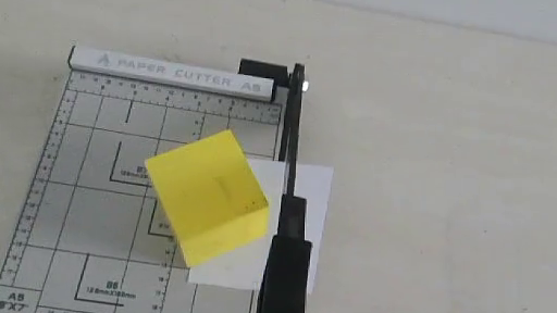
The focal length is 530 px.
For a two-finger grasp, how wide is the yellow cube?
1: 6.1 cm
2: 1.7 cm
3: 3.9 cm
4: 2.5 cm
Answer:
1
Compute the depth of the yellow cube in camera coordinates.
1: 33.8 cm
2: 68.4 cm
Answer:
1
